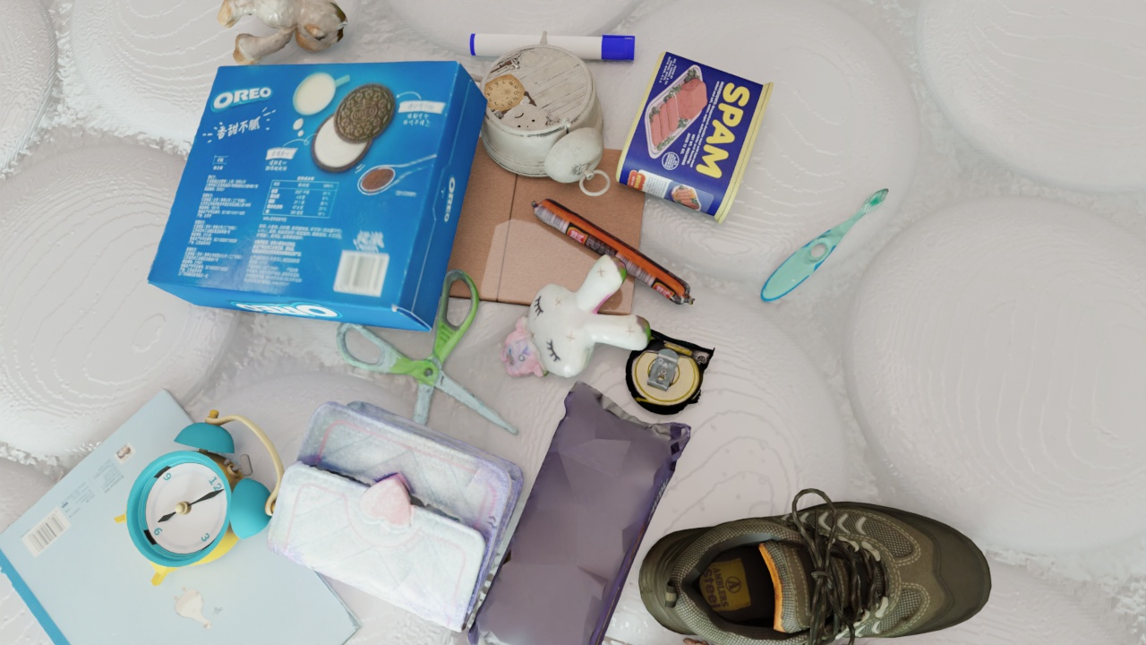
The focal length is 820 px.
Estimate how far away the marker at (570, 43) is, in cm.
71.0
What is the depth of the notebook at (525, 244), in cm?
67.8
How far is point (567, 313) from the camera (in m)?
0.608
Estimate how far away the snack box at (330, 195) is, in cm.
64.0
